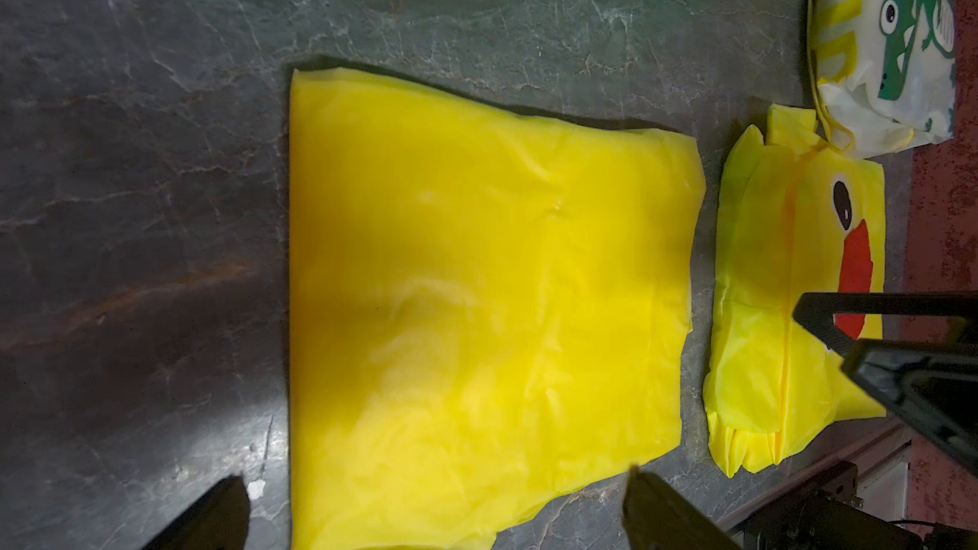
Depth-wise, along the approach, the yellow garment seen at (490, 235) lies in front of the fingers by 10 cm.
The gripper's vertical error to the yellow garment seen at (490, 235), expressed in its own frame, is 2 cm up.
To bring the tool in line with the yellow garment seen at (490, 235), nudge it right.
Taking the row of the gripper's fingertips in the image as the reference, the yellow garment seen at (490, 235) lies above it.
